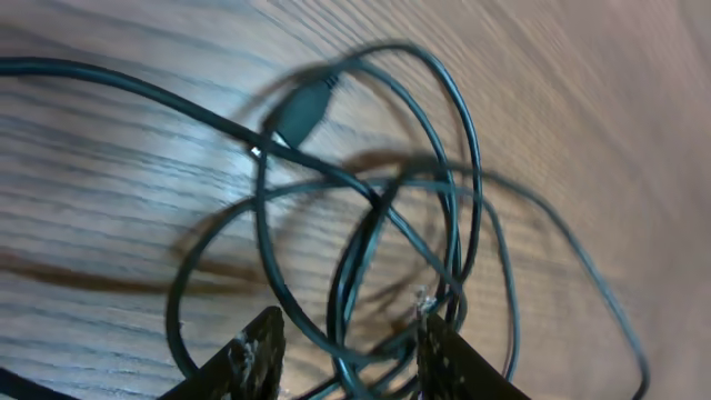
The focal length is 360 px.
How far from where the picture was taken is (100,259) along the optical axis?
0.121 meters

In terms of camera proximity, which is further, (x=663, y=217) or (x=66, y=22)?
(x=663, y=217)

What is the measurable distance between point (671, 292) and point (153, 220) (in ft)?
1.736

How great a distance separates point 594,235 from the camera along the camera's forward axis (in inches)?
11.78

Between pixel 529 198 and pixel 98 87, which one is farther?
pixel 529 198

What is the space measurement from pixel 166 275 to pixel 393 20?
14.8cm

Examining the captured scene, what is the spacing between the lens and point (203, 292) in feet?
0.460

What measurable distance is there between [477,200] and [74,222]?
0.189m

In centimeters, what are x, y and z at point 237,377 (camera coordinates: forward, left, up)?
(6.1, 2.0, -3.0)

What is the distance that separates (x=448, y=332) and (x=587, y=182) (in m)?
0.264

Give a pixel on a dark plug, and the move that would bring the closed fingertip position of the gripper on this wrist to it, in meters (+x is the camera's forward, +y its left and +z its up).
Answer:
(302,111), offset (0.054, 0.021, 0.070)

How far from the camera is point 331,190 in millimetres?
164

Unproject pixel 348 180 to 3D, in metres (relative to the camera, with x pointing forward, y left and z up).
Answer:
(0.162, 0.004, 0.009)

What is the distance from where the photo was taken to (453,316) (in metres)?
0.209

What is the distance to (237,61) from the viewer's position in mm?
136

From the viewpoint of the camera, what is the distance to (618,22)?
0.914 ft

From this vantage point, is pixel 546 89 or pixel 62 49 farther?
pixel 546 89

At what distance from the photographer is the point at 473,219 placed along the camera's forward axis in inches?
8.43
